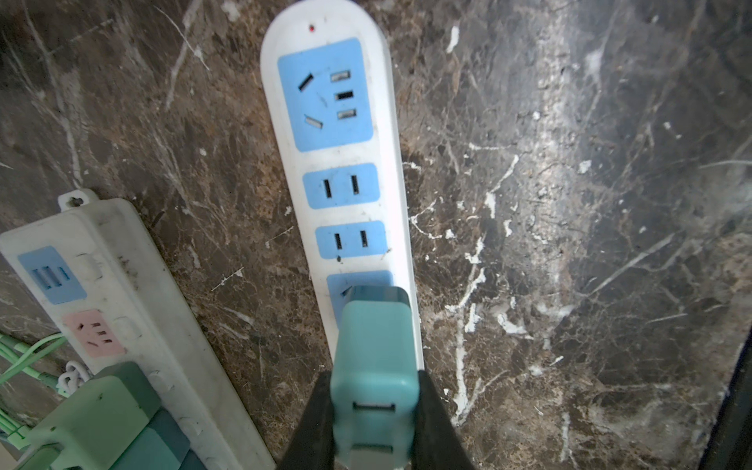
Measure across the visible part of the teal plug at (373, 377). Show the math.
True size ≈ 2.5 cm
Opposite edges: (331, 377), (419, 377)
Size in the image = 419 - 331 = 88 px
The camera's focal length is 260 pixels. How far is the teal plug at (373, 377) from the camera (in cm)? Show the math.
Depth = focal length · true size / size in the image = 260 · 2.5 / 88 = 7.4 cm
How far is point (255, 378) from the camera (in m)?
0.210
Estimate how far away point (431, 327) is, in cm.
16.9
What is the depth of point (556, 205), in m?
0.133
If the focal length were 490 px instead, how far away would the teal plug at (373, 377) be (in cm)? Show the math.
Depth = focal length · true size / size in the image = 490 · 2.5 / 88 = 13.9 cm
